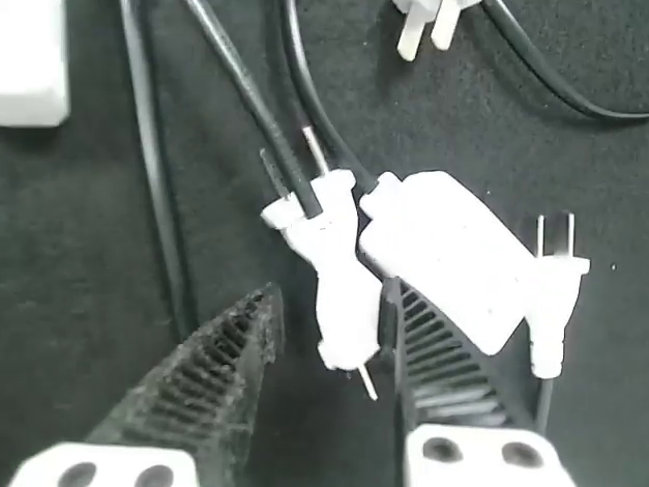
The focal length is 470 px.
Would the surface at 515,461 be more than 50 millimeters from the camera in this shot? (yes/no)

Yes.

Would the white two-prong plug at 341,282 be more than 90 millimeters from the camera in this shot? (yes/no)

Yes.

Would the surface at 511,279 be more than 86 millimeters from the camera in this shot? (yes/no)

Yes.

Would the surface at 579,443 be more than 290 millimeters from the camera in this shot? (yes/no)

No.

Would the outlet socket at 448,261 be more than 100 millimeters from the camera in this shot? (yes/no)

Yes.

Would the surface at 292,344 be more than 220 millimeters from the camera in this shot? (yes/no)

No.

